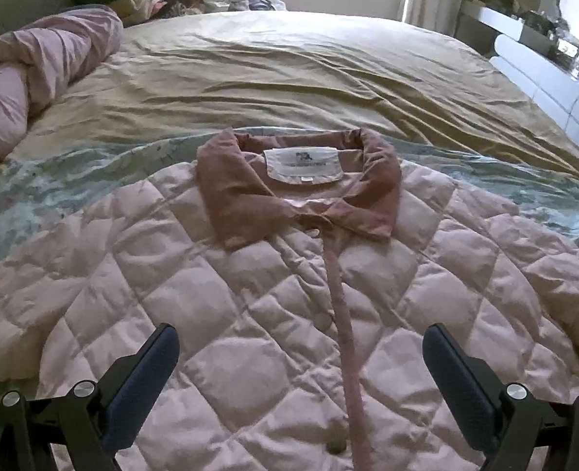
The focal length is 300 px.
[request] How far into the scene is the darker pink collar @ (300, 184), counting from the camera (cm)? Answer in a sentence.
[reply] Its depth is about 34 cm.
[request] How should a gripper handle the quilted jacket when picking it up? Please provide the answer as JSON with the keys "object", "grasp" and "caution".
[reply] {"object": "quilted jacket", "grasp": "pinch a thick fold of fabric near the collar and lift slowly", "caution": "avoid pulling on the label or snagging the stitching"}
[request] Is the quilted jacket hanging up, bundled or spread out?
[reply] Spread out, front facing up
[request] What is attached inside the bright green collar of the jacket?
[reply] The collar is a dusty pinkish brown rather than bright green, and a pale label is attached inside it.
